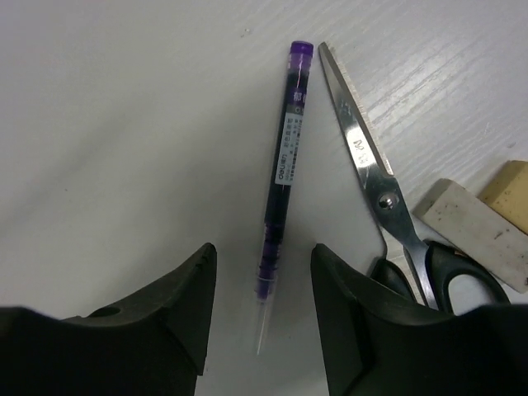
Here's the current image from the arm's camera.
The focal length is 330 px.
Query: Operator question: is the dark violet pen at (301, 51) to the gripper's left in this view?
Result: no
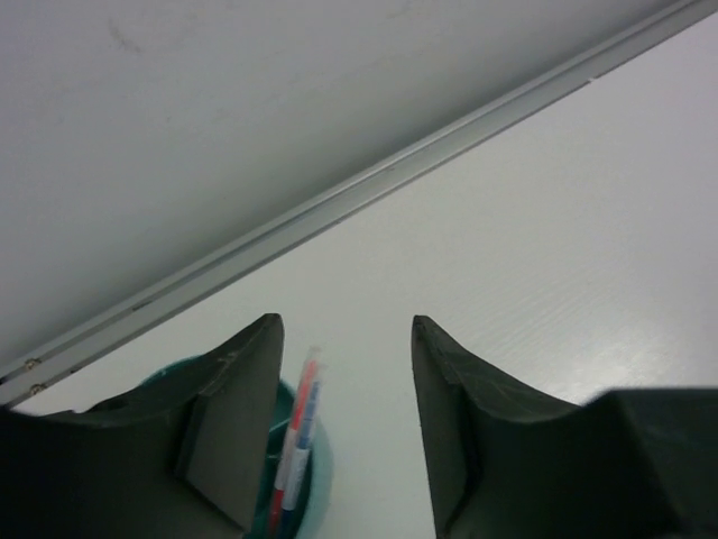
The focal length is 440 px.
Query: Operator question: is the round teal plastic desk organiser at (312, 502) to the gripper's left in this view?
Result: yes
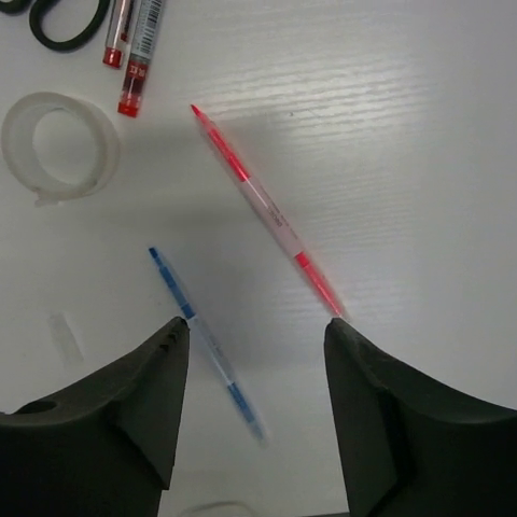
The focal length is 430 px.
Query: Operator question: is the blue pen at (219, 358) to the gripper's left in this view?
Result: yes
